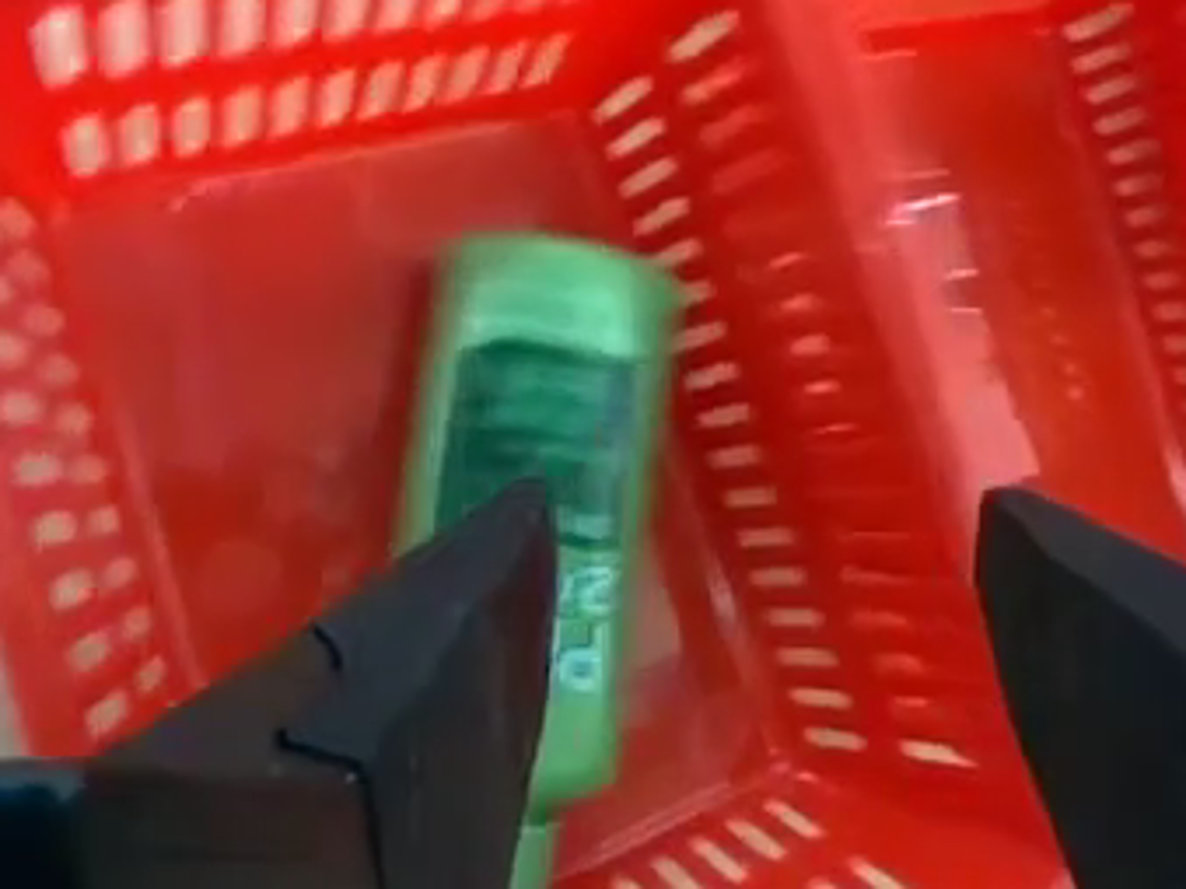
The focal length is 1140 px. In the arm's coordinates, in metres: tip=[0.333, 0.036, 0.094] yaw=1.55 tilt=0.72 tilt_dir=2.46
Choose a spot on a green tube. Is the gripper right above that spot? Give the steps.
Green tube: pixel (561, 309)
Going straight down, the gripper lands at: (482, 545)
Gap right in the image: about 0.001 m
Gap up in the image: about 0.033 m
Image right, in the arm's axes = (cos(yaw), sin(yaw)) = (cos(1.55), sin(1.55)) = (0.021, 1.000)
Image up, in the arm's axes = (-sin(yaw), cos(yaw)) = (-1.000, 0.021)
Move = gap right * image right + gap up * image up = 0.001 * (0.021, 1.000) + 0.033 * (-1.000, 0.021) = (-0.033, 0.002) m
New position = tip + move = (0.333, 0.036) + (-0.033, 0.002) = (0.300, 0.038) m
Length of the move = sqrt((-0.033)^2 + 0.002^2) = 0.033 m
Lined up (within 0.02 m)? 0.033 >= 0.02, so no
